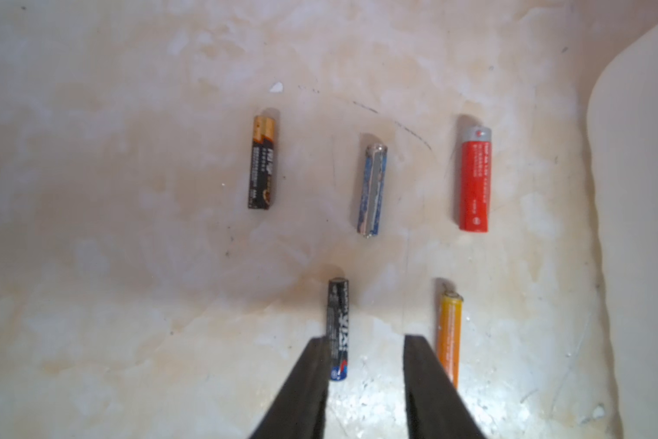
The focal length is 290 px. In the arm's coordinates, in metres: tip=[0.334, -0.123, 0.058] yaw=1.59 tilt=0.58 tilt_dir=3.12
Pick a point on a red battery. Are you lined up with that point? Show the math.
Red battery: pixel (474, 207)
Spot straight below the gripper: (360, 307)
Error right in the image ≈ 0.054 m
Error up in the image ≈ 0.046 m
Image right, in the arm's axes = (cos(yaw), sin(yaw)) = (cos(1.59), sin(1.59)) = (-0.019, 1.000)
Image up, in the arm's axes = (-sin(yaw), cos(yaw)) = (-1.000, -0.019)
Move = error right × image right + error up × image up = 0.054 × (-0.019, 1.000) + 0.046 × (-1.000, -0.019) = (-0.047, 0.053) m
New position = tip + move = (0.334, -0.123) + (-0.047, 0.053) = (0.287, -0.070) m
Distance to move = √((-0.047)² + 0.053²) = 0.071 m
Lined up (within 0.02 m)? 0.071 ≥ 0.02, so no
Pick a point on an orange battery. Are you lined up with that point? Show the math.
Orange battery: pixel (448, 340)
Spot straight below the gripper: (360, 307)
Error right in the image ≈ 0.041 m
Error up in the image ≈ -0.012 m
Image right, in the arm's axes = (cos(yaw), sin(yaw)) = (cos(1.59), sin(1.59)) = (-0.019, 1.000)
Image up, in the arm's axes = (-sin(yaw), cos(yaw)) = (-1.000, -0.019)
Move = error right × image right + error up × image up = 0.041 × (-0.019, 1.000) + (-0.012) × (-1.000, -0.019) = (0.011, 0.041) m
New position = tip + move = (0.334, -0.123) + (0.011, 0.041) = (0.345, -0.082) m
Distance to move = √(0.011² + 0.041²) = 0.042 m
Lined up (within 0.02 m)? 0.042 ≥ 0.02, so no
